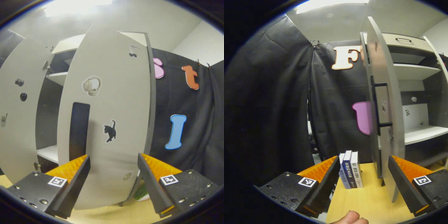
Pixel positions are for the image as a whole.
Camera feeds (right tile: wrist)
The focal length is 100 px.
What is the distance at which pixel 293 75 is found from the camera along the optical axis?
59.6 cm

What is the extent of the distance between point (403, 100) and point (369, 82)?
15.23 inches

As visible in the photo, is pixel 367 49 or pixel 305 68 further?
pixel 305 68

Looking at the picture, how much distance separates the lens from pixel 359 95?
0.710 meters

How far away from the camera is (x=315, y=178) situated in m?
0.083

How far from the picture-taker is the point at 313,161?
2.094 feet

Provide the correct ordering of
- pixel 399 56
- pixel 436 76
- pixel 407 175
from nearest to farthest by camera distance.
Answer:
pixel 407 175, pixel 436 76, pixel 399 56

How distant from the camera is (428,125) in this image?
0.502 metres

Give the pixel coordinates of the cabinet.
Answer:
(413, 43)

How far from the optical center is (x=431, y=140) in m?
0.466

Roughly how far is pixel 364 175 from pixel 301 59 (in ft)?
3.527

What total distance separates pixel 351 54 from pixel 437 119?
896 mm

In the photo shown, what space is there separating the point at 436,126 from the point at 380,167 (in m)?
0.524

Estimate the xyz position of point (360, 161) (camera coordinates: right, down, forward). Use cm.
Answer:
(18.3, 48.7, 74.8)

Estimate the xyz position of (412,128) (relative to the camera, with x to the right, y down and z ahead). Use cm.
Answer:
(54.4, 14.3, 55.2)

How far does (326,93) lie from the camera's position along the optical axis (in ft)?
2.478

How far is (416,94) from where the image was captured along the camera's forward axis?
54.7cm
